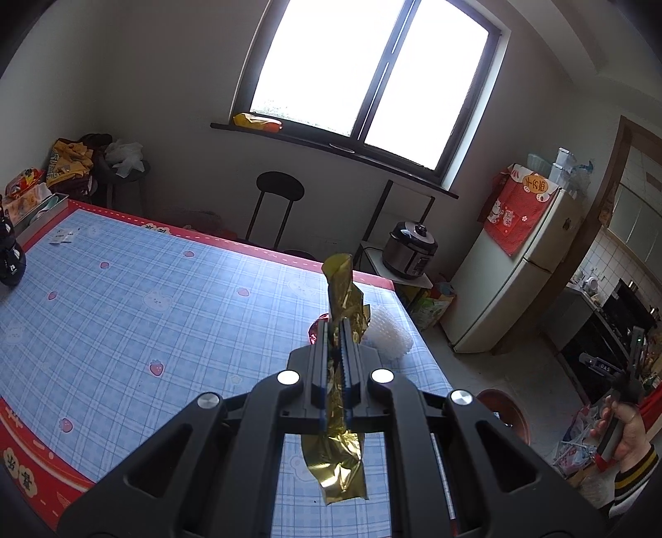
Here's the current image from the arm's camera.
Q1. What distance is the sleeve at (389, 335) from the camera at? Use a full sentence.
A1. From where the picture was taken, the sleeve at (389, 335) is about 0.49 metres away.

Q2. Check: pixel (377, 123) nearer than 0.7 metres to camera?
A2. no

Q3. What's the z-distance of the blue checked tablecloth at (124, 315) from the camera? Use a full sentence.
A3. The distance from the camera to the blue checked tablecloth at (124, 315) is 0.35 metres.

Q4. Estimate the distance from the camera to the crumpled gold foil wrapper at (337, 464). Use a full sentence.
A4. The image puts the crumpled gold foil wrapper at (337, 464) at a depth of 0.09 metres.

